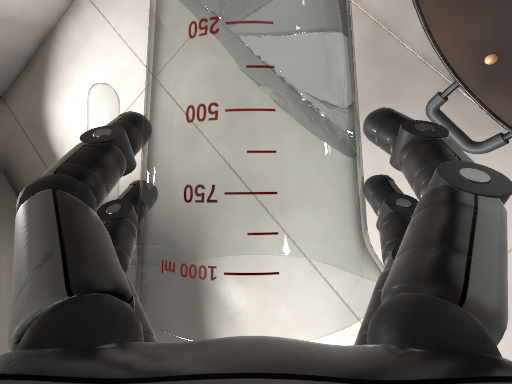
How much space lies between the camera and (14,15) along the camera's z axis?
0.504 metres

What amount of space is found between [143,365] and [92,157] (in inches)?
2.96

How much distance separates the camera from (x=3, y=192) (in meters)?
0.552

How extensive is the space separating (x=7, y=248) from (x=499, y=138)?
0.745 m

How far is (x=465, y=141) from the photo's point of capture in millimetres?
287

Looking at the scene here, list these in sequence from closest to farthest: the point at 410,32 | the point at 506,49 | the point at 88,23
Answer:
the point at 506,49
the point at 410,32
the point at 88,23

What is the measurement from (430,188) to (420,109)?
34.7 cm

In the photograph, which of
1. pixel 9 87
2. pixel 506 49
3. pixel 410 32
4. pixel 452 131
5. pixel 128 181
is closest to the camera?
pixel 506 49

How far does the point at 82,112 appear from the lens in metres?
0.529

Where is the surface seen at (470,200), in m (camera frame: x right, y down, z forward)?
(0.051, 0.002, 0.063)

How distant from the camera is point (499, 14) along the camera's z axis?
0.222 m

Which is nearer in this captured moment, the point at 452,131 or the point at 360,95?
the point at 452,131

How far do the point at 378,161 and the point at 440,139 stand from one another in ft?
0.989

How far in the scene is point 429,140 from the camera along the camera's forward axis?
0.091 m

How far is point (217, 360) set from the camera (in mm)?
33

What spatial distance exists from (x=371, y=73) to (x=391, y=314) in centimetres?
40.8

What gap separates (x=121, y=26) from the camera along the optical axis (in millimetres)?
509

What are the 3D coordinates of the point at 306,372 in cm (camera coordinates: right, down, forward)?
(0.6, 2.1, 3.1)

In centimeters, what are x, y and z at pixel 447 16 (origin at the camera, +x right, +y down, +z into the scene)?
(17.1, -15.6, 23.6)

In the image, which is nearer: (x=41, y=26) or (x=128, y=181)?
(x=128, y=181)

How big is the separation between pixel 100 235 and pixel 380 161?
0.376 metres

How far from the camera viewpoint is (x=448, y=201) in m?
0.064
